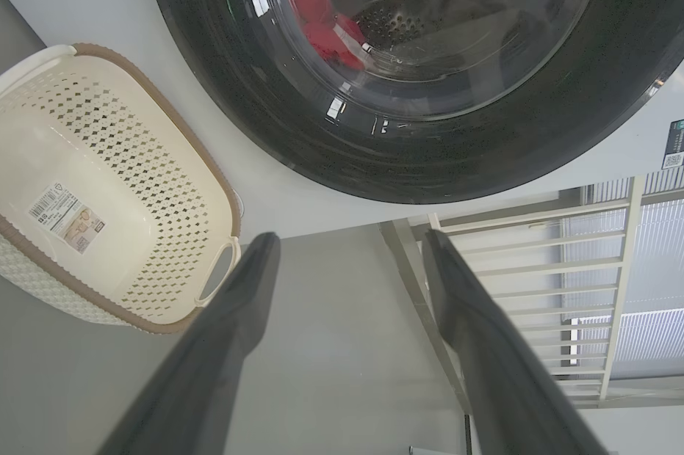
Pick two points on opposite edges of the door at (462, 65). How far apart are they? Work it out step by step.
True span ≈ 46.3 cm
Endpoints: (189, 65), (678, 65)
Span in pixels = 678 - 189 = 489 px
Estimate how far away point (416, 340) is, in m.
1.919
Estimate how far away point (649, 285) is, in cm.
183.2
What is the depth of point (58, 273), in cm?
29.9
